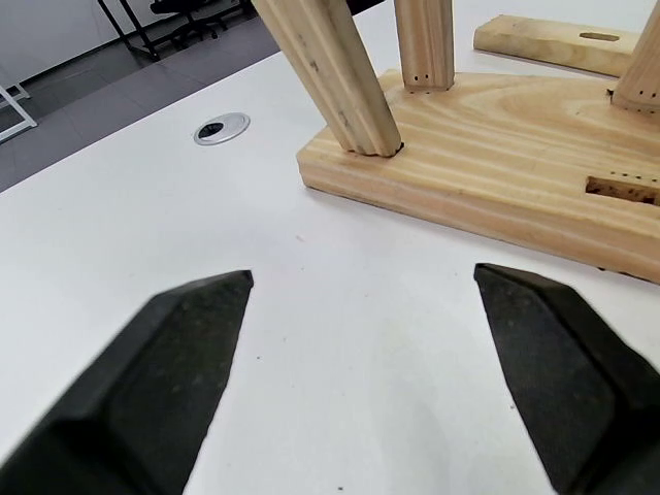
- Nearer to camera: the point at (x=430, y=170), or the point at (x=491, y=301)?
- I'd say the point at (x=491, y=301).
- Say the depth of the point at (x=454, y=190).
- Roughly 17.3 cm from the viewpoint.
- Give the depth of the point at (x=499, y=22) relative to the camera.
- I'd estimate 32.5 cm.
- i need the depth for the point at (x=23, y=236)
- It's about 25.7 cm away.
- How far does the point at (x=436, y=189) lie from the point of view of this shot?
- About 17.7 cm.
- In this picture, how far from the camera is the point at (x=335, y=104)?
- That's 18.4 cm.
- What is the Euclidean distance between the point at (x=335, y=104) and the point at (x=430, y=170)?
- It's about 6.8 cm.
